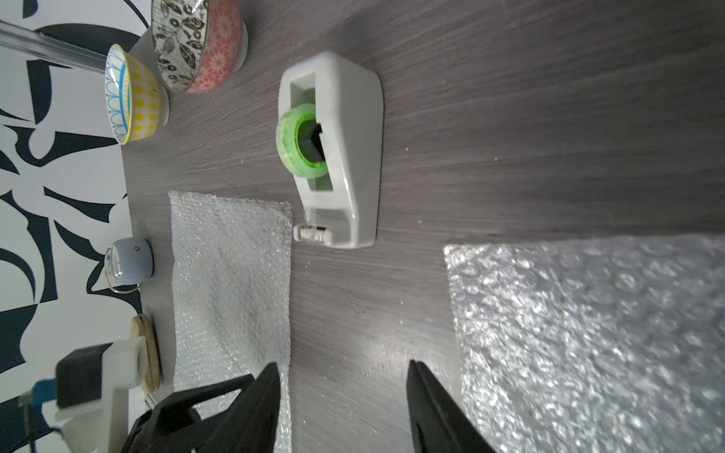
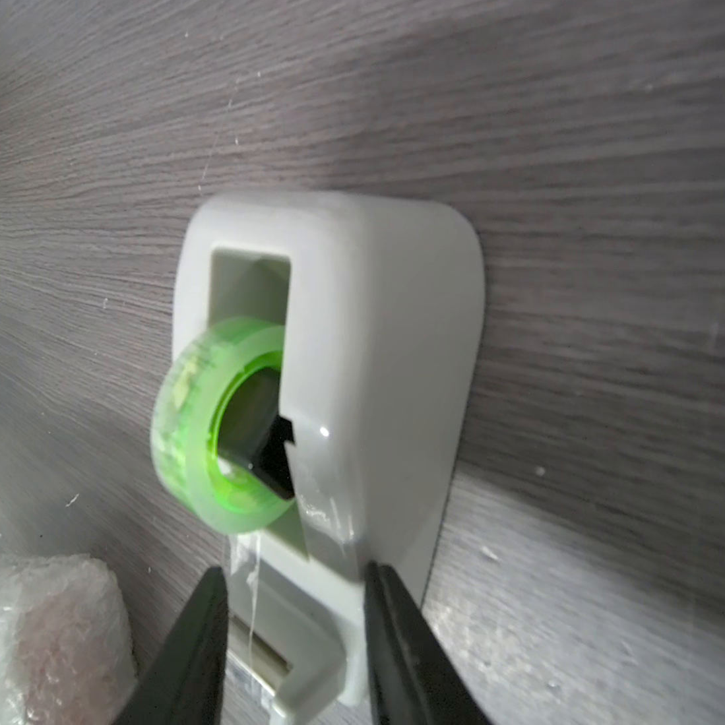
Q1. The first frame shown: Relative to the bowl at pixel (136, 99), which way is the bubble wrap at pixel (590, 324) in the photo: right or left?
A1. right

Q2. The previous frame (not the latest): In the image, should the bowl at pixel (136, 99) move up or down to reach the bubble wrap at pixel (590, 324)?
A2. down

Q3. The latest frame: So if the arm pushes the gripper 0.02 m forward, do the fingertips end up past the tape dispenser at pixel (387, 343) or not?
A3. Yes

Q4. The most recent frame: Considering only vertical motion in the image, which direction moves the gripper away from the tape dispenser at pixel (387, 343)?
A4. down

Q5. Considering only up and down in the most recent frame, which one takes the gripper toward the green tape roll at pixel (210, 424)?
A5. up

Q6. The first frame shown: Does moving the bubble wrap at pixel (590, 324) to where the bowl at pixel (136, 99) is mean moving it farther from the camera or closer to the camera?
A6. farther

